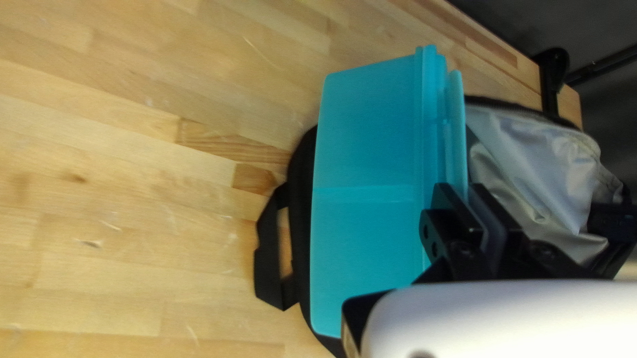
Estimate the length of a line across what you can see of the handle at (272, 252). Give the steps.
True size ≈ 10.7 cm
Endpoints: (268, 201), (277, 307)
Size in pixels = √((277 - 268)² + (307 - 201)²) = 106 px
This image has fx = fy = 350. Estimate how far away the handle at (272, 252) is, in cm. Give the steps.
Distance from the camera = focal length × true size / size in pixels = 350 × 10.7 / 106 = 35.3 cm
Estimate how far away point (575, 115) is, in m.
0.745
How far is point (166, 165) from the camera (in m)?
0.322
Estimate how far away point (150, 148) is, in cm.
31.8
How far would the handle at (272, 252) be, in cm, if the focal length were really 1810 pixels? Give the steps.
Distance from the camera = focal length × true size / size in pixels = 1810 × 10.7 / 106 = 182.7 cm
